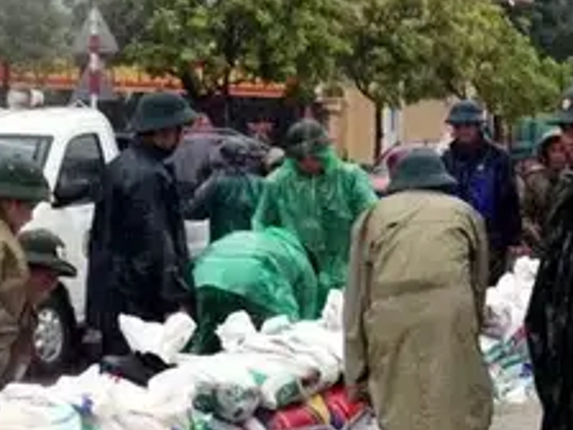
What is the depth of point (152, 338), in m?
8.523
